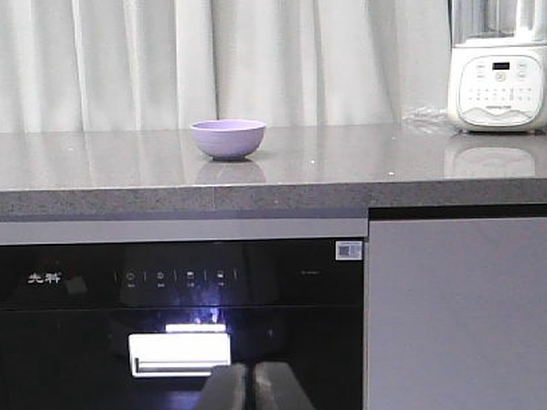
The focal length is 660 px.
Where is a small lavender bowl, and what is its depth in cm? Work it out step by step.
Location: (224, 140)
Edge pixels: (194, 139), (261, 139)
Size in the image = 261 − 194 = 67 px
True size ≈ 11.4 cm
Depth = focal length × true size ÷ size in the image = 660 × 11.4 ÷ 67 = 112.3 cm
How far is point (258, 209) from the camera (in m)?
0.979
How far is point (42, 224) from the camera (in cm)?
101.1
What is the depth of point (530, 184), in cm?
94.0
